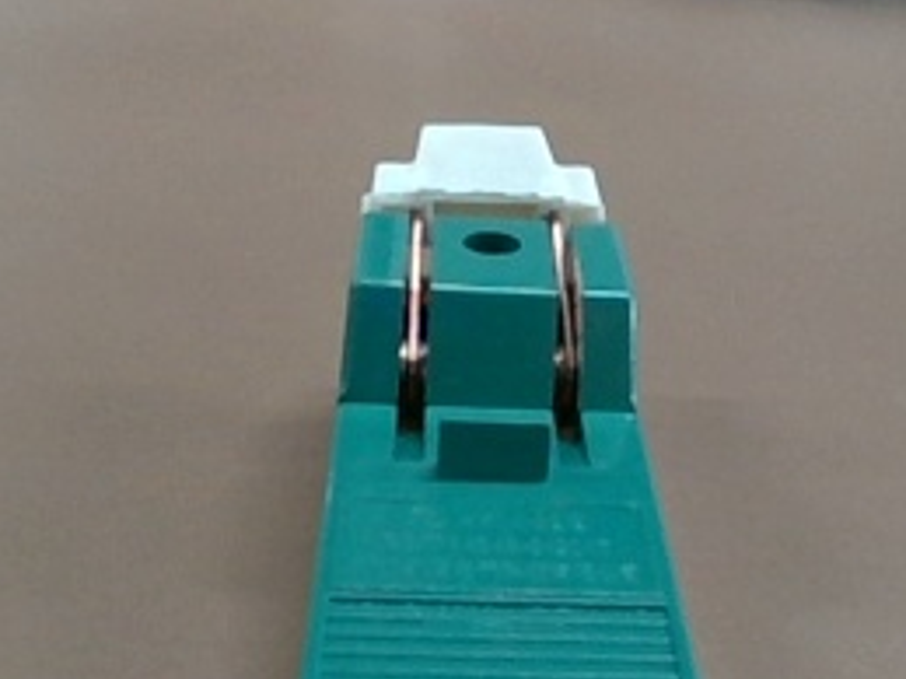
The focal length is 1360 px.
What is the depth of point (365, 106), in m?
0.400
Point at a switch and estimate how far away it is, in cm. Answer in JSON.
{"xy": [498, 568], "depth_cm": 15.5}
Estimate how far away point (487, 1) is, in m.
0.519
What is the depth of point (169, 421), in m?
0.236
